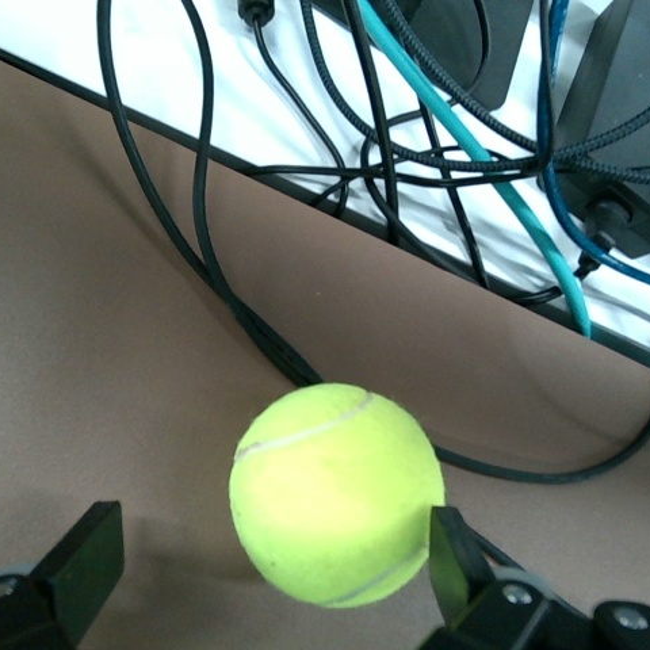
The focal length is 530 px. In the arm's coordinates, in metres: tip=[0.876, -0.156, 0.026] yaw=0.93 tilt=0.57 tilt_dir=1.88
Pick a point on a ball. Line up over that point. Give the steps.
Ball: at (337, 494)
Spot straight below the gripper: (280, 517)
Error right in the image ~ 0.008 m
Error up in the image ~ 0.006 m
Image right, in the arm's axes = (cos(yaw), sin(yaw)) = (cos(0.93), sin(0.93)) = (0.598, 0.802)
Image up, in the arm's axes = (-sin(yaw), cos(yaw)) = (-0.802, 0.598)
Move = error right * image right + error up * image up = 0.008 * (0.598, 0.802) + 0.006 * (-0.802, 0.598) = (0.000, 0.010) m
Target = tip + move = (0.876, -0.156) + (0.000, 0.010) = (0.876, -0.146) m
Distance to move = sqrt(0.000**2 + 0.010**2) = 0.010 m
Lined up already (within 0.02 m)? 0.010 < 0.02, so yes
